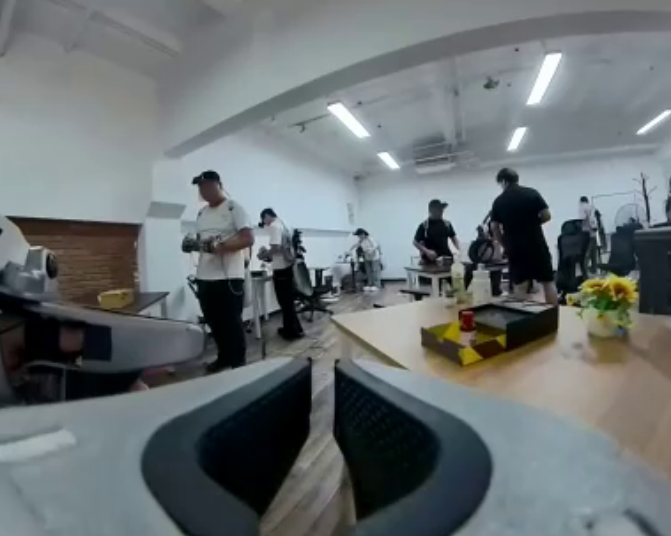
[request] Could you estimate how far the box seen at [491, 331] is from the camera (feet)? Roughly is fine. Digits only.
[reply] 2
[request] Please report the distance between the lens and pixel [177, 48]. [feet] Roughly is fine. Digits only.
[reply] 7
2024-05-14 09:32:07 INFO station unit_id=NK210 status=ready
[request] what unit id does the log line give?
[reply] nk210, written NK210
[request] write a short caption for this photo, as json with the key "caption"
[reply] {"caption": "people working at tables in a bright white room, seen from a robot gripper"}
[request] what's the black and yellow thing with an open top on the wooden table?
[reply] an open box
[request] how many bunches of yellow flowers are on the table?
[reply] there's just one bunch of yellow flowers.
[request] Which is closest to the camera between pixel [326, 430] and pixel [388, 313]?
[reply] pixel [388, 313]
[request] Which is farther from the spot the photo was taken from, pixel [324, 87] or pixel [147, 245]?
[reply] pixel [147, 245]
